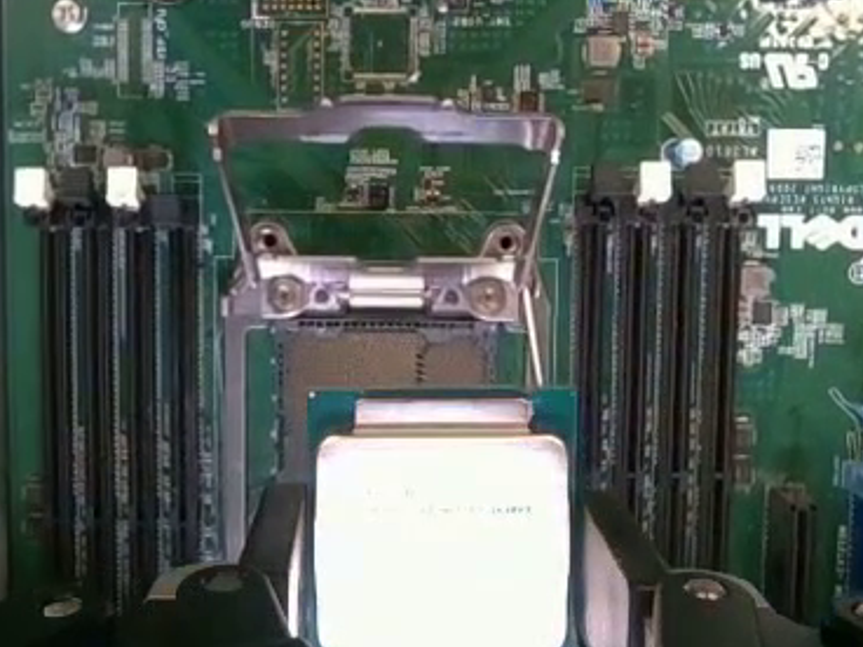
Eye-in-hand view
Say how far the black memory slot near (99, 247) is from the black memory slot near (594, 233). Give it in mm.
113 mm.
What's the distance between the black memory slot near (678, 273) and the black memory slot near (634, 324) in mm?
15 mm.
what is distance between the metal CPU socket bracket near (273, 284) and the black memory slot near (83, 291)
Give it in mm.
45 mm.
